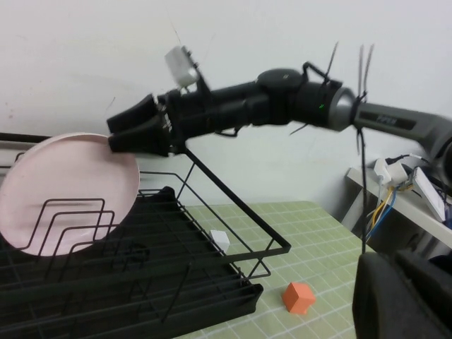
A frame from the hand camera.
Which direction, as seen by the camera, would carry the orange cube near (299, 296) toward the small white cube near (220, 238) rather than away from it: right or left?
Left.

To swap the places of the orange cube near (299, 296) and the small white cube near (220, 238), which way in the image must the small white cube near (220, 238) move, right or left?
Right.

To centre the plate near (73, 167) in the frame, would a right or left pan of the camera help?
Left.

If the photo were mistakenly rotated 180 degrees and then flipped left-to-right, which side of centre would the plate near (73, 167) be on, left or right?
Left.

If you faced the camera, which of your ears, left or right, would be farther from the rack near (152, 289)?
Left.

